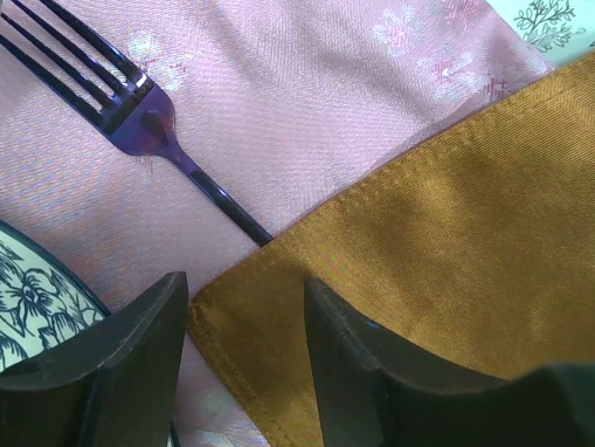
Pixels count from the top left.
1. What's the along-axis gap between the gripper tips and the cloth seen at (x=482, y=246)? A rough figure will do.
9 mm
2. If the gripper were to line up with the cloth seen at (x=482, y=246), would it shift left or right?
right
